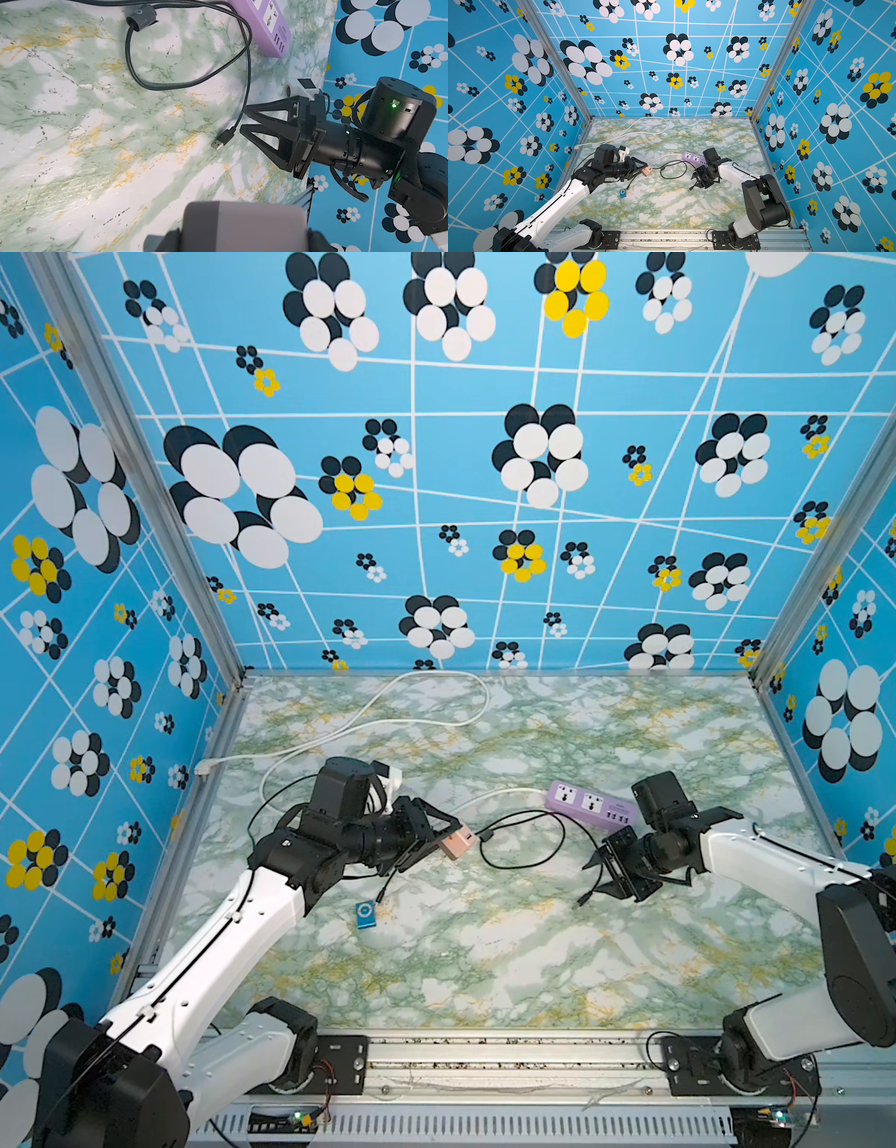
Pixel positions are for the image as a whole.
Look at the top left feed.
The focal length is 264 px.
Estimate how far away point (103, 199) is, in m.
0.245
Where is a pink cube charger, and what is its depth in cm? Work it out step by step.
Location: (243, 248)
Endpoints: (176, 250), (308, 250)
Size in pixels = 308 - 176 = 132 px
True size ~ 4.2 cm
Depth = focal length * true size / size in pixels = 264 * 4.2 / 132 = 8.4 cm
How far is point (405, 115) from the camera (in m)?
0.293
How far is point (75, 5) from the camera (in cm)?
20.0
